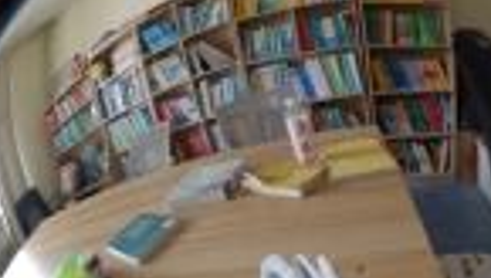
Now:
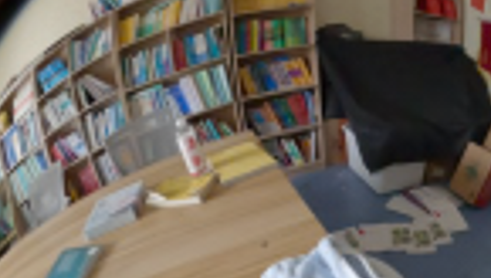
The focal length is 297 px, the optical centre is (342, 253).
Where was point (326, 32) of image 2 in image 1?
[463, 36]
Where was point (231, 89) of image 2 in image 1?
[362, 80]
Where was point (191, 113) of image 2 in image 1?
[316, 98]
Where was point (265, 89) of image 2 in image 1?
[398, 86]
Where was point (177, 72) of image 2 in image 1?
[303, 53]
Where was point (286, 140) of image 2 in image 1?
[415, 144]
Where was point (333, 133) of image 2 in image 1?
[466, 146]
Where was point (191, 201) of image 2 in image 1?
[290, 193]
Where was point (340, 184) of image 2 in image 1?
[465, 202]
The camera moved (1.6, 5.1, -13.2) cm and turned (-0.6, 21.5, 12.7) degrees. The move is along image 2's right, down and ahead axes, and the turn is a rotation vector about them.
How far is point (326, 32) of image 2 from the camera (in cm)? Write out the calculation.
Same point in image 1: (463, 36)
Lens distortion: too large to triangulate
Depth by eye ≈ 178.7 cm
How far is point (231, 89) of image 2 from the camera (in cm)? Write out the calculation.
Same point in image 1: (362, 80)
Lens distortion: too large to triangulate
Depth by eye ≈ 175.6 cm
